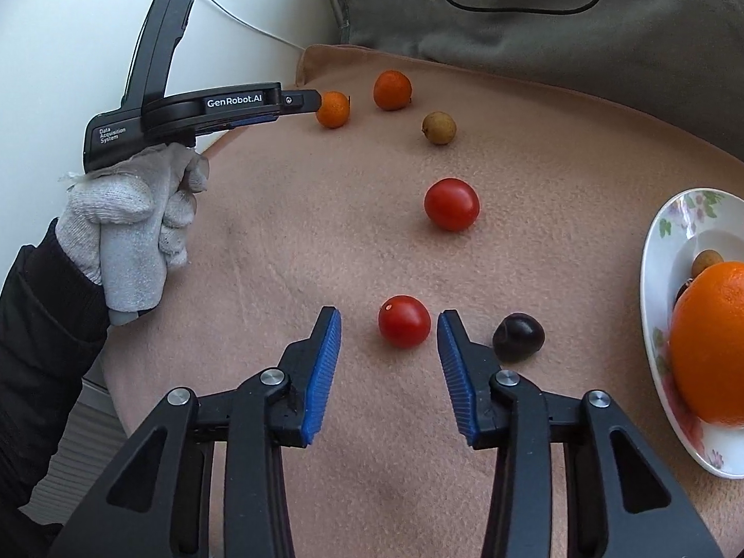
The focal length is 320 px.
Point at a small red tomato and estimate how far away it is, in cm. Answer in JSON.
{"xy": [404, 328], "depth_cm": 13.9}
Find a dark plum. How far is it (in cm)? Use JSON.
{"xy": [518, 337], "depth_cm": 12.6}
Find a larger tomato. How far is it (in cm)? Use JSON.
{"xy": [450, 204], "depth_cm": 17.9}
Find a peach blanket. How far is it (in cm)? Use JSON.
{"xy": [289, 230], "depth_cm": 22.1}
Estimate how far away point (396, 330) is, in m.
0.14
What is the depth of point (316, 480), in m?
0.11
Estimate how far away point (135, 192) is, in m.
0.14
